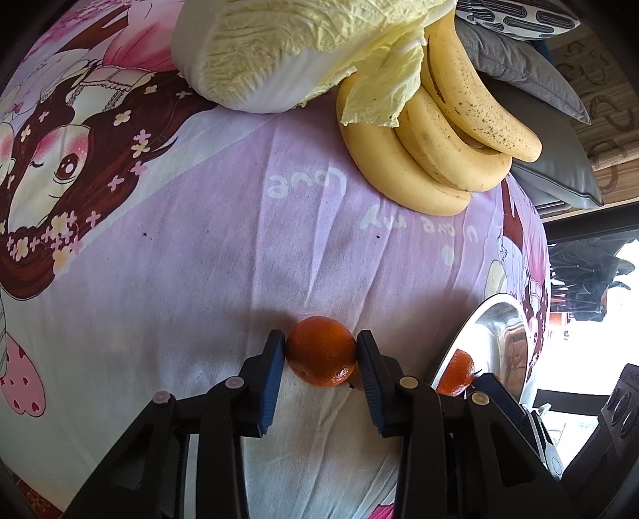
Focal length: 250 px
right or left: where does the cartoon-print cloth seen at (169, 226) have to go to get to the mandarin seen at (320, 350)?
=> Right
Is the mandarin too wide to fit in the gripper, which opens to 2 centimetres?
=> Yes
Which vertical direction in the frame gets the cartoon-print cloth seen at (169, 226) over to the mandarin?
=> Down
